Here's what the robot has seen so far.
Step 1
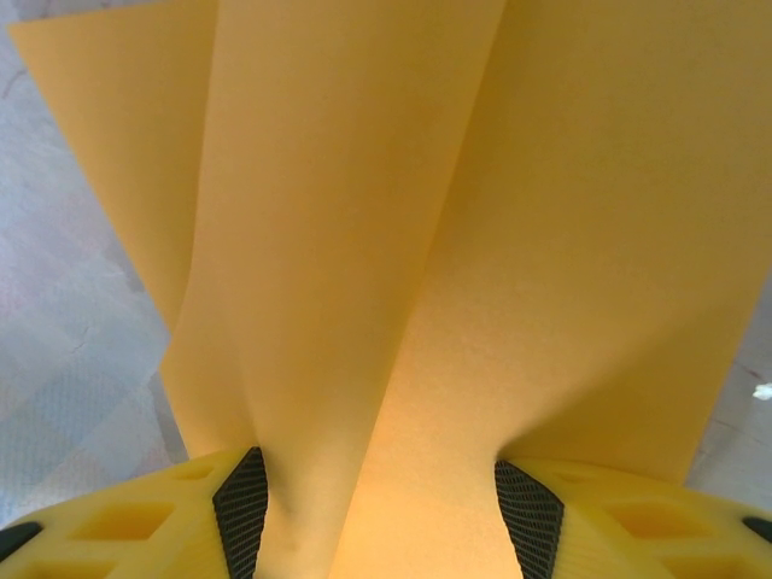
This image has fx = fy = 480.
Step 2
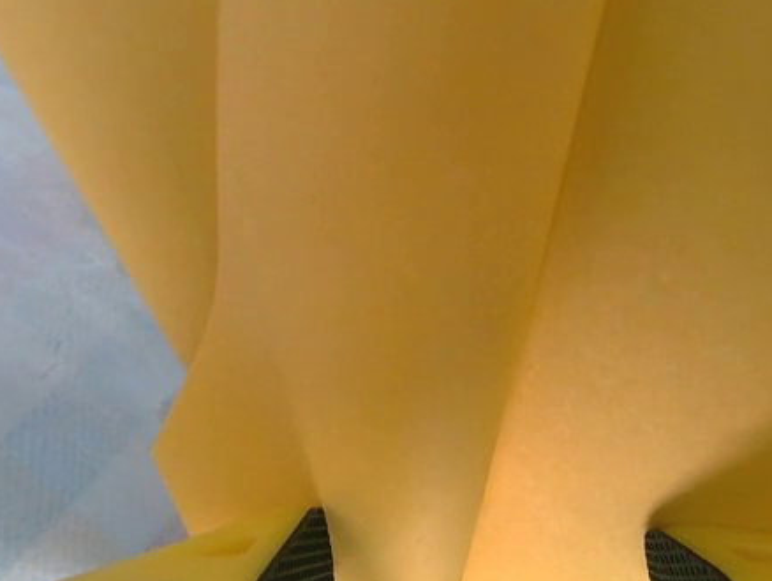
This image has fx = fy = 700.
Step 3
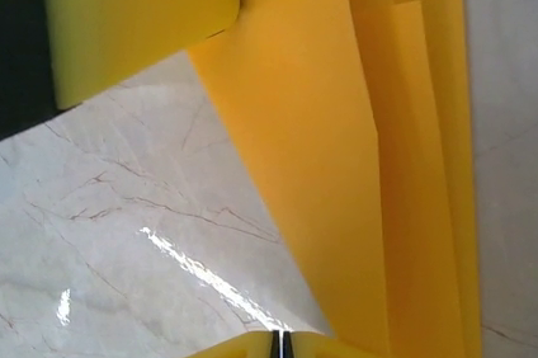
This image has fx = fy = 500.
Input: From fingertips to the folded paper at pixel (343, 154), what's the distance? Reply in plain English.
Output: 4.0 centimeters away.
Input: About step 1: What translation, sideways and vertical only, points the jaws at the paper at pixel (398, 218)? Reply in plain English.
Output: You'd go 0.1 centimeters right and 5.4 centimeters up.
